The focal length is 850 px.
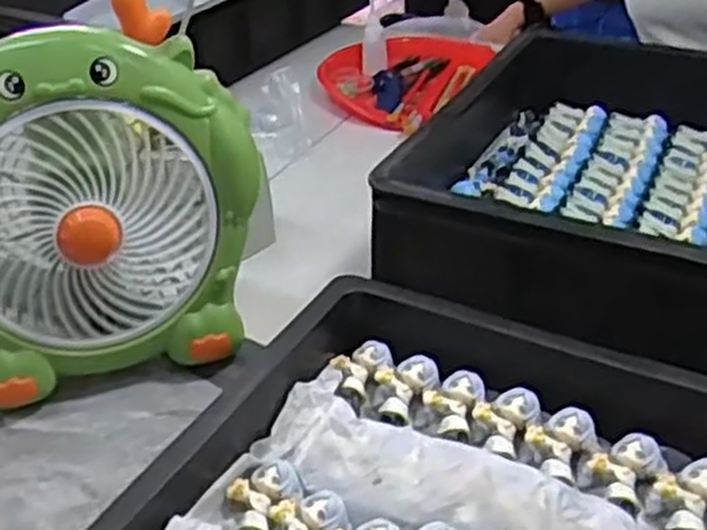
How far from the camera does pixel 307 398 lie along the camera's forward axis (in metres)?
0.546

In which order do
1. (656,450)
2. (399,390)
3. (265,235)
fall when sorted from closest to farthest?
(656,450) < (399,390) < (265,235)

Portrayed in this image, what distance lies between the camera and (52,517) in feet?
1.761

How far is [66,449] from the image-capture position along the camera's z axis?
59.2 centimetres

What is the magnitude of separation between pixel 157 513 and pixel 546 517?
0.700 ft

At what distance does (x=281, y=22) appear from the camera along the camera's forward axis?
1216mm

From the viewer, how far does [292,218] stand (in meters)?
0.857

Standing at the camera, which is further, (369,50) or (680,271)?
(369,50)

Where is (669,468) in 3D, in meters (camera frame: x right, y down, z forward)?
(0.189, 0.123, 0.533)

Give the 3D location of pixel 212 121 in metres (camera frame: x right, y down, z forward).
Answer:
(-0.099, -0.101, 0.592)

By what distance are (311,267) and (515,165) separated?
0.722 feet

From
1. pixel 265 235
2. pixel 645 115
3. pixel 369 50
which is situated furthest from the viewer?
pixel 369 50

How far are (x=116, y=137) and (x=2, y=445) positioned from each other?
0.773ft

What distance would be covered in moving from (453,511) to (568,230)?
0.775ft

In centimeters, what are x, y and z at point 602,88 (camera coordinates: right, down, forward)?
(25.5, -18.2, 91.2)

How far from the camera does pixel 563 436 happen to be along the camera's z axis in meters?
0.536

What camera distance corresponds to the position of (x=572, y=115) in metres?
0.911

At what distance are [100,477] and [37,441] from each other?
0.065m

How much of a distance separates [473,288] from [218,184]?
0.228m

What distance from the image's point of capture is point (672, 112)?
89.5 cm

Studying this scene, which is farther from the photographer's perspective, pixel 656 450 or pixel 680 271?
pixel 680 271

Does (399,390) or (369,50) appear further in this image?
(369,50)

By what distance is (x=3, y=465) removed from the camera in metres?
0.575
